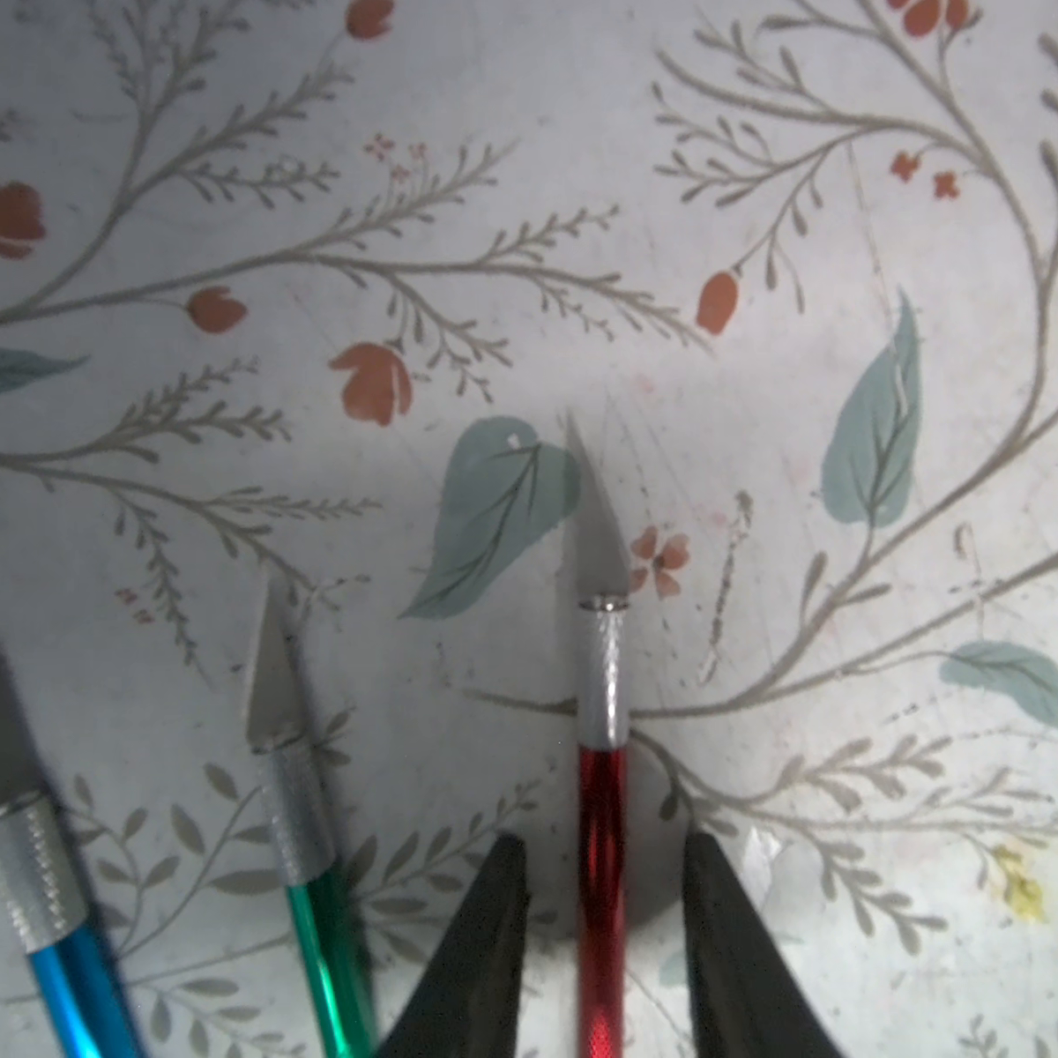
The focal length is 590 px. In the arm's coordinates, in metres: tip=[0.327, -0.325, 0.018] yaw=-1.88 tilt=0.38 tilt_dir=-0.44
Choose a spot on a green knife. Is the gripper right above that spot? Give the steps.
Green knife: pixel (322, 927)
Going straight down, the gripper lands at: (600, 863)
Error right in the image ≈ -0.043 m
Error up in the image ≈ -0.006 m
Image right, in the arm's axes = (cos(yaw), sin(yaw)) = (cos(-1.88), sin(-1.88)) = (-0.304, -0.953)
Image up, in the arm's axes = (-sin(yaw), cos(yaw)) = (0.953, -0.304)
Move = error right × image right + error up × image up = -0.043 × (-0.304, -0.953) + (-0.006) × (0.953, -0.304) = (0.007, 0.043) m
Target = tip + move = (0.327, -0.325) + (0.007, 0.043) = (0.334, -0.282) m
Distance to move = √(0.007² + 0.043²) = 0.044 m
Lined up (within 0.02 m)? 0.044 ≥ 0.02, so no
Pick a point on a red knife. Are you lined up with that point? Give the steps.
Red knife: pixel (599, 905)
Going straight down, the gripper lands at: (600, 863)
Error right in the image ≈ 0.000 m
Error up in the image ≈ -0.005 m
Image right, in the arm's axes = (cos(yaw), sin(yaw)) = (cos(-1.88), sin(-1.88)) = (-0.304, -0.953)
Image up, in the arm's axes = (-sin(yaw), cos(yaw)) = (0.953, -0.304)
Move = error right × image right + error up × image up = 0.000 × (-0.304, -0.953) + (-0.005) × (0.953, -0.304) = (-0.005, 0.002) m
Target = tip + move = (0.327, -0.325) + (-0.005, 0.002) = (0.322, -0.323) m
Distance to move = √((-0.005)² + 0.002²) = 0.005 m
Lined up (within 0.02 m)? 0.005 < 0.02, so yes
